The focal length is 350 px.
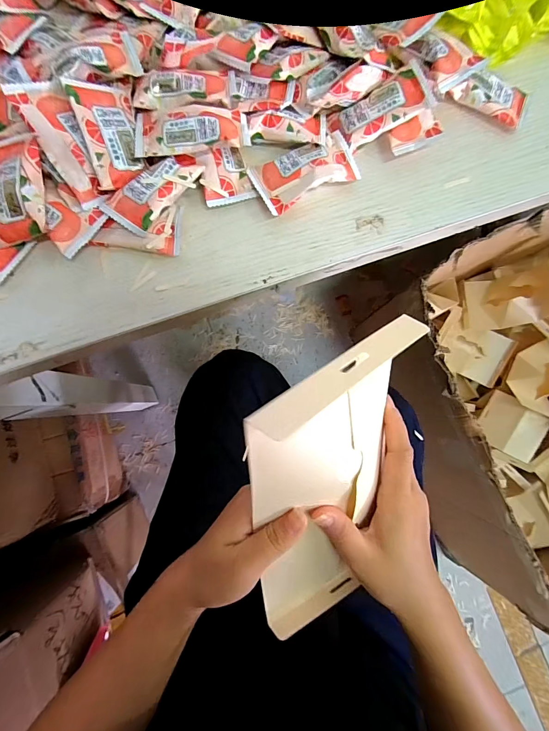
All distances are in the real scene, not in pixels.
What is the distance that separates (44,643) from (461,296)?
980 mm

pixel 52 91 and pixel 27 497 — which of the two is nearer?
pixel 52 91

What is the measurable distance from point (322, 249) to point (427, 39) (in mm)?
159

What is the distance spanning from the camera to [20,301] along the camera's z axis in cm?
23.6

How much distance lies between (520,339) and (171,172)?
890 millimetres

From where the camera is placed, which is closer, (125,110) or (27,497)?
(125,110)

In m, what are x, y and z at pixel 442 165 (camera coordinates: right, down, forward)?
(0.130, -0.155, 0.271)

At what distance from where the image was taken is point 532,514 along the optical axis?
78.5 centimetres

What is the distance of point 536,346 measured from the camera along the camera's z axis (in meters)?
0.802

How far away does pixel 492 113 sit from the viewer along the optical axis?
0.269 meters

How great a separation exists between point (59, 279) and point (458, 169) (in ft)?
1.003

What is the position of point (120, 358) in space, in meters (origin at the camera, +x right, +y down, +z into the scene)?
(-0.421, -0.020, 0.959)

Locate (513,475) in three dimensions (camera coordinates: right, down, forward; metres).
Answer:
(0.564, 0.260, 0.825)

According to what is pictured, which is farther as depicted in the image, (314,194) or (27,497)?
(27,497)

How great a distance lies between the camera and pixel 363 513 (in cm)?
24.8

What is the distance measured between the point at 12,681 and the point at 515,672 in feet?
3.638

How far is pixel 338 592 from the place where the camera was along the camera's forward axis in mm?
279

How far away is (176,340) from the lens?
939 millimetres

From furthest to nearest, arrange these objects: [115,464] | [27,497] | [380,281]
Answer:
[380,281] > [115,464] > [27,497]

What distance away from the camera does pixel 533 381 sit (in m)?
0.803

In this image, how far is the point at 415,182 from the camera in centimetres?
26.8

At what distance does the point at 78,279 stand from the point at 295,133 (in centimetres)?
18.4

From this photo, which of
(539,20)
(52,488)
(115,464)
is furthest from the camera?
(115,464)
